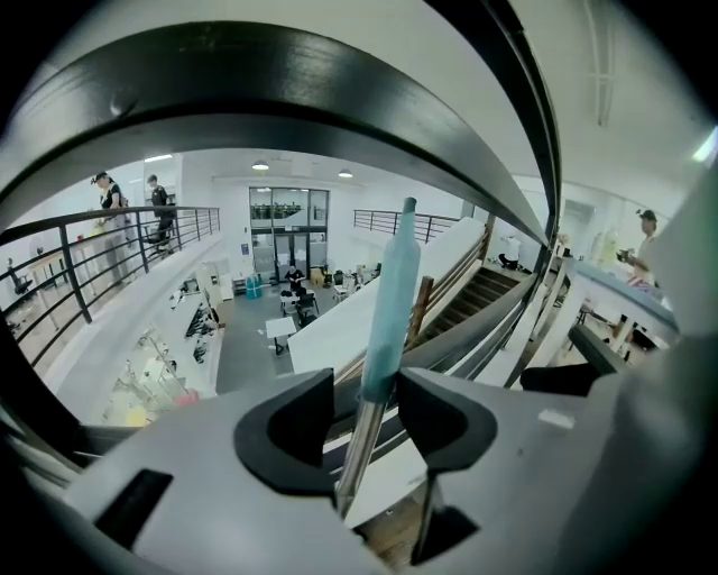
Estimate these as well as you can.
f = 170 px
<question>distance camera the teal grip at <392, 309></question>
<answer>0.097 metres.</answer>
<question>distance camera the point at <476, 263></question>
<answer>3.579 metres.</answer>
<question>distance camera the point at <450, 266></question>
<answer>3.080 metres.</answer>
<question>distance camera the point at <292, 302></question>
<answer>5.017 metres.</answer>
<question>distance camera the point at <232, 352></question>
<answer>3.596 metres.</answer>
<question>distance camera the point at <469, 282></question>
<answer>3.518 metres.</answer>
